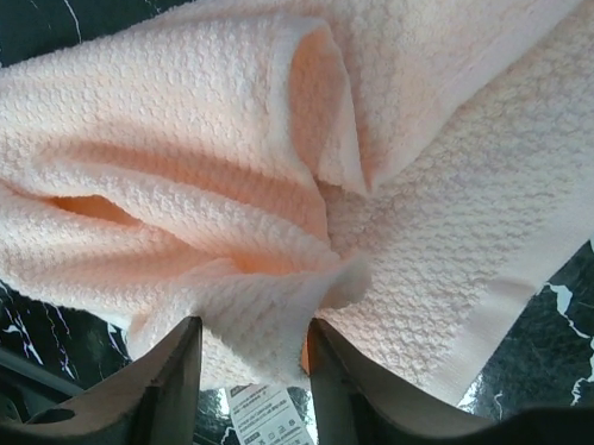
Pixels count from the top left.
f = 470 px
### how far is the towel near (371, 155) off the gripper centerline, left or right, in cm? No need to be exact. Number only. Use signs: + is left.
-4

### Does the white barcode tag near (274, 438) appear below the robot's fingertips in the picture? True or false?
True.

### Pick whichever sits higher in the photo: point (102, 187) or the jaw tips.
Point (102, 187).

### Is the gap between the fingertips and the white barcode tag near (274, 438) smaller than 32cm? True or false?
True.

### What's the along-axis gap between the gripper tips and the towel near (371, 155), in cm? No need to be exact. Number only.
4

